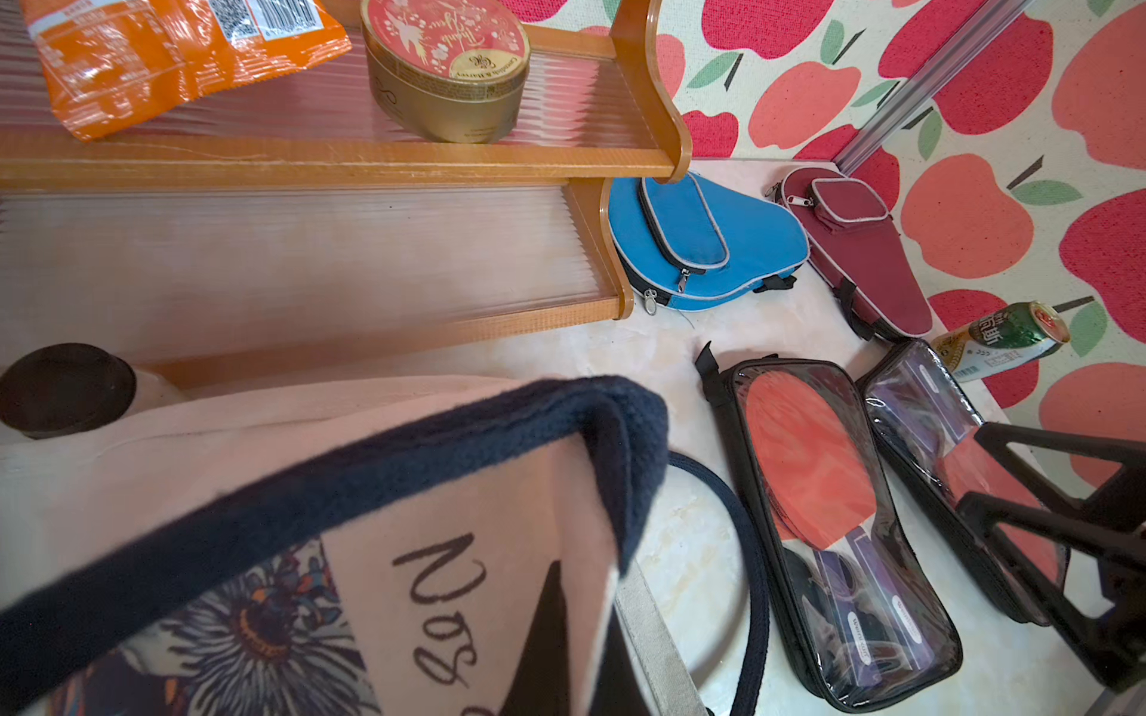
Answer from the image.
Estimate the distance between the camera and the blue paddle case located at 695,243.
446 millimeters.
